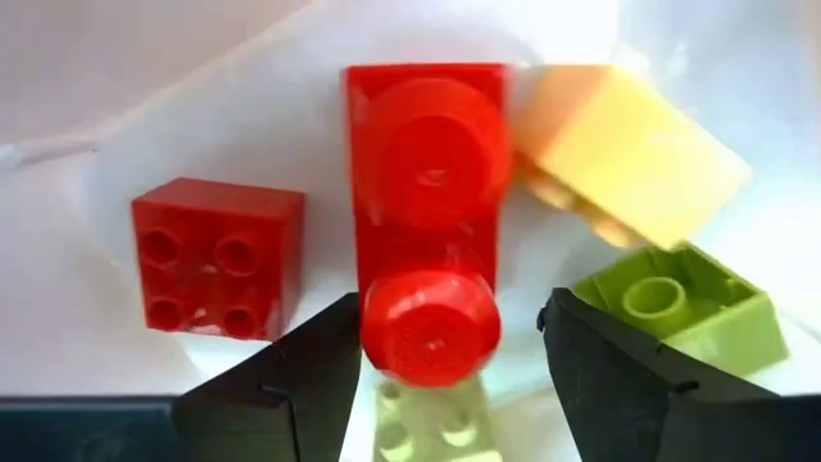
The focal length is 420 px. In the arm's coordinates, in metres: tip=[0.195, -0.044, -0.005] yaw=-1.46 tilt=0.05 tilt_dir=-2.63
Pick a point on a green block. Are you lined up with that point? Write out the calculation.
Green block: pixel (671, 293)
Spot straight below the gripper: (450, 295)
Error right in the image ≈ 0.050 m
Error up in the image ≈ 0.009 m
Image right, in the arm's axes = (cos(yaw), sin(yaw)) = (cos(-1.46), sin(-1.46)) = (0.111, -0.994)
Image up, in the arm's axes = (-sin(yaw), cos(yaw)) = (0.994, 0.111)
Move = error right × image right + error up × image up = 0.050 × (0.111, -0.994) + 0.009 × (0.994, 0.111) = (0.014, -0.049) m
Goal = tip + move = (0.195, -0.044) + (0.014, -0.049) = (0.209, -0.093) m
Length of the move = √(0.014² + (-0.049)²) = 0.051 m
Lined up (within 0.02 m)? 0.051 ≥ 0.02, so no
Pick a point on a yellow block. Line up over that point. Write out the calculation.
Yellow block: pixel (625, 164)
Spot straight below the gripper: (450, 295)
Error right in the image ≈ 0.025 m
Error up in the image ≈ 0.044 m
Image right, in the arm's axes = (cos(yaw), sin(yaw)) = (cos(-1.46), sin(-1.46)) = (0.111, -0.994)
Image up, in the arm's axes = (-sin(yaw), cos(yaw)) = (0.994, 0.111)
Move = error right × image right + error up × image up = 0.025 × (0.111, -0.994) + 0.044 × (0.994, 0.111) = (0.047, -0.020) m
Goal = tip + move = (0.195, -0.044) + (0.047, -0.020) = (0.242, -0.064) m
Length of the move = √(0.047² + (-0.020)²) = 0.051 m
Lined up to begin with (within 0.02 m)? 0.051 ≥ 0.02, so no
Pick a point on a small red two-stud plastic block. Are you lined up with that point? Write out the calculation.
Small red two-stud plastic block: pixel (218, 230)
Spot straight below the gripper: (450, 295)
Error right in the image ≈ -0.051 m
Error up in the image ≈ 0.027 m
Image right, in the arm's axes = (cos(yaw), sin(yaw)) = (cos(-1.46), sin(-1.46)) = (0.111, -0.994)
Image up, in the arm's axes = (-sin(yaw), cos(yaw)) = (0.994, 0.111)
Move = error right × image right + error up × image up = -0.051 × (0.111, -0.994) + 0.027 × (0.994, 0.111) = (0.021, 0.054) m
Goal = tip + move = (0.195, -0.044) + (0.021, 0.054) = (0.216, 0.010) m
Length of the move = √(0.021² + 0.054²) = 0.058 m
Lined up (within 0.02 m)? 0.058 ≥ 0.02, so no
